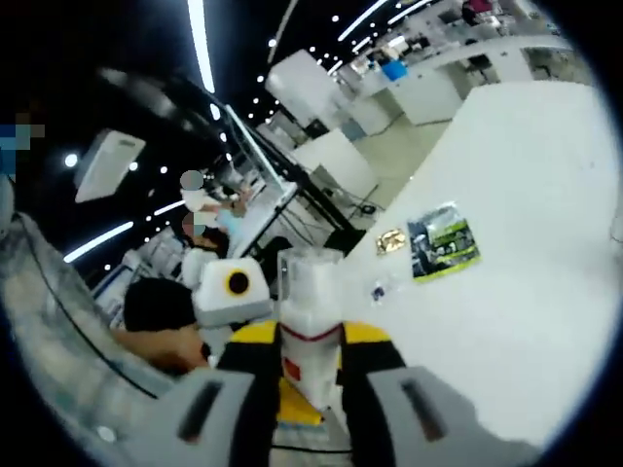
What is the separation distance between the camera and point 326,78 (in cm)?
353.8

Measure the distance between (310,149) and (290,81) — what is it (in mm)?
2638

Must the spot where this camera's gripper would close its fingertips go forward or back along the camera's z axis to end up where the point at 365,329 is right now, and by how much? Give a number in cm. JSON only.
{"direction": "back", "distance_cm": 3.2}

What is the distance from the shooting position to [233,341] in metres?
0.09

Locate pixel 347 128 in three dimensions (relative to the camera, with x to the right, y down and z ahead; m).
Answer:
(0.732, -2.122, 3.779)

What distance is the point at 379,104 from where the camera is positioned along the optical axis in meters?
2.85

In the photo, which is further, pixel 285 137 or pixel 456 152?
pixel 285 137

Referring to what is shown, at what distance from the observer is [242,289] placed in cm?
18.1

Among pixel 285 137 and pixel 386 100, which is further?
pixel 285 137

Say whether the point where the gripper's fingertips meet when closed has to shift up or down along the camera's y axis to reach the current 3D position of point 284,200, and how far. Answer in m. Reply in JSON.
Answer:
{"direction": "up", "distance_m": 0.124}

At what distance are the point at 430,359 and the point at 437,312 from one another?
0.222 feet

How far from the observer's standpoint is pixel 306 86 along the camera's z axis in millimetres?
3480

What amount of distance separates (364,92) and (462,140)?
304.7cm

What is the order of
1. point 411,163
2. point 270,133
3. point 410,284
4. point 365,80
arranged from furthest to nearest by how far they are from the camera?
point 270,133 → point 365,80 → point 411,163 → point 410,284

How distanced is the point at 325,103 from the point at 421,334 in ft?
14.65

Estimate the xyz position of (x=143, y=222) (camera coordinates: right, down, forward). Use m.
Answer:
(-4.279, -0.245, 3.899)

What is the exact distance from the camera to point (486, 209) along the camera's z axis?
10.14 inches

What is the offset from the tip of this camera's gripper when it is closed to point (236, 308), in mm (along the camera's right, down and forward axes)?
(-81, 16, 44)

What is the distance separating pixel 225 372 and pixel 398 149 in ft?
9.03

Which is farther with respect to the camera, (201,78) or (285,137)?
(285,137)

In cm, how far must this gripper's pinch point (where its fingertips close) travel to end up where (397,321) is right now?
19.5

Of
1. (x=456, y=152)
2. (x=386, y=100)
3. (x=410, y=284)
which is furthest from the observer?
(x=386, y=100)

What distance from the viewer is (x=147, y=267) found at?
12.972 ft

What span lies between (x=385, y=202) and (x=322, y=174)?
658 millimetres

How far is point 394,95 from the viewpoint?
2.13 meters

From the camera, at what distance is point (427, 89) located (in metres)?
1.69

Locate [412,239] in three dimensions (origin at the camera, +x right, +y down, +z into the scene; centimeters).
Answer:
(18.8, 1.5, 34.9)
